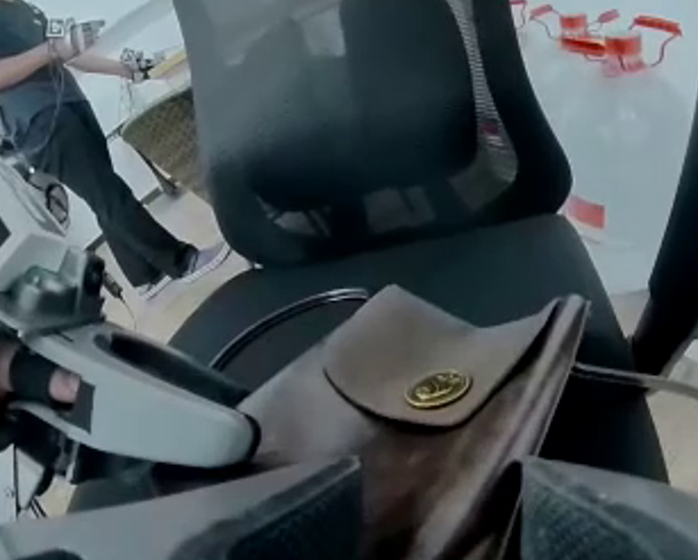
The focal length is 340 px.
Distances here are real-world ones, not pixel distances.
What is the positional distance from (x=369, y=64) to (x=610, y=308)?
0.35 m

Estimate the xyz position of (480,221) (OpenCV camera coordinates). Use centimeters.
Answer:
(15.1, -7.0, 37.4)

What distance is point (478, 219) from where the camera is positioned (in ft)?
1.24

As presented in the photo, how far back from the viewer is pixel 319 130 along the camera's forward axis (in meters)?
0.41

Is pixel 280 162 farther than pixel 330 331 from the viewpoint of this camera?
Yes

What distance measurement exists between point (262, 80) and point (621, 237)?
0.64m

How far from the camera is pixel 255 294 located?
44.0 centimetres

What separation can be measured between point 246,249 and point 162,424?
1.368 ft

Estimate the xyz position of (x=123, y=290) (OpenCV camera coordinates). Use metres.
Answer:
(-1.278, 0.046, 1.875)

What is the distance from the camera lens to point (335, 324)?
0.33 meters

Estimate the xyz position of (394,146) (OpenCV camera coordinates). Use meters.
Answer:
(0.048, -0.154, 0.383)

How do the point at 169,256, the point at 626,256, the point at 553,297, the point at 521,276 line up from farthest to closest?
the point at 169,256, the point at 626,256, the point at 521,276, the point at 553,297

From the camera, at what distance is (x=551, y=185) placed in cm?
32.2

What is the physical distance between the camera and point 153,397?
0.13m

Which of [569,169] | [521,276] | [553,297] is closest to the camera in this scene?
[553,297]

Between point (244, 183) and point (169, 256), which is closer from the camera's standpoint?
point (244, 183)

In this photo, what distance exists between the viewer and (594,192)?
0.48 m

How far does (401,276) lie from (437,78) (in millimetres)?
217

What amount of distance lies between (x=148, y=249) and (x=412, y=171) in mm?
1425

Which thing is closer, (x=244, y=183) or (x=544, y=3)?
(x=244, y=183)

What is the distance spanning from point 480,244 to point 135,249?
156.2 cm

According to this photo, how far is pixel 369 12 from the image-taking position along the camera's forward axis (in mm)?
340

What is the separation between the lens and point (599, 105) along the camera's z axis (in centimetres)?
41.1
